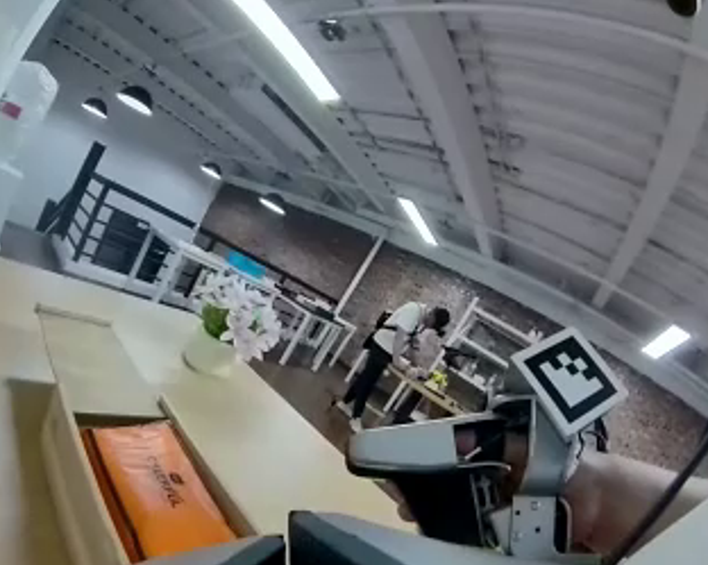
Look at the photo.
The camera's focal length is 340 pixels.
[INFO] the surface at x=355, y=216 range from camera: 18.9 feet.
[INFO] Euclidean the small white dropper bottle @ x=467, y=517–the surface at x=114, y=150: Not in this picture.
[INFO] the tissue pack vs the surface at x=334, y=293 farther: The surface at x=334, y=293.
